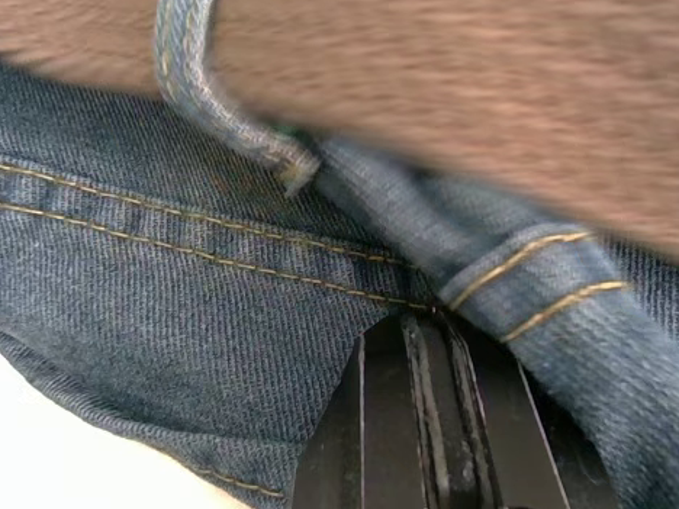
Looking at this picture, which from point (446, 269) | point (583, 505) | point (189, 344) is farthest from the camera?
point (189, 344)

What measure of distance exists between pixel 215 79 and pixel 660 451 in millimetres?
72

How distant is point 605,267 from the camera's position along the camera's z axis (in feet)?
0.209

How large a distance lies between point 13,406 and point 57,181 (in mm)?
45

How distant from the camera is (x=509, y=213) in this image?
68 mm

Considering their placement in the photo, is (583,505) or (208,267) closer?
(583,505)

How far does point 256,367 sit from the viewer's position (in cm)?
9.6

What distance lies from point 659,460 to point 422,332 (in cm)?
3.1

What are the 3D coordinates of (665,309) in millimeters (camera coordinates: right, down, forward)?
(44, 7, 73)

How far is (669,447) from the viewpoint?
0.059 m

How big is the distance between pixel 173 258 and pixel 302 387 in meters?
0.031

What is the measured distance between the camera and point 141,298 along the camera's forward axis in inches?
3.93

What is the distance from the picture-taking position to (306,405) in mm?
93

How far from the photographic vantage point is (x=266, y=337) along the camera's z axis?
9.6cm

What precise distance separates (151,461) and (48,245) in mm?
41

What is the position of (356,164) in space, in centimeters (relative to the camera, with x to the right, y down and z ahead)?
(0.2, -1.2, 7.7)

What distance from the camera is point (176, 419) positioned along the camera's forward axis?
0.327ft

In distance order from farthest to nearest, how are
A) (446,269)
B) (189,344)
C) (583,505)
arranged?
(189,344) → (446,269) → (583,505)

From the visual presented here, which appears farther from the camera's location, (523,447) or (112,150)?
(112,150)

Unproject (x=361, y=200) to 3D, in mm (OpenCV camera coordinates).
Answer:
(3, -7, 80)

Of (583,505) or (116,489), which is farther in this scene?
(116,489)

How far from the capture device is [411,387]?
2.54 inches

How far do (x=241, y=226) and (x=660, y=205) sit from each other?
0.064 metres
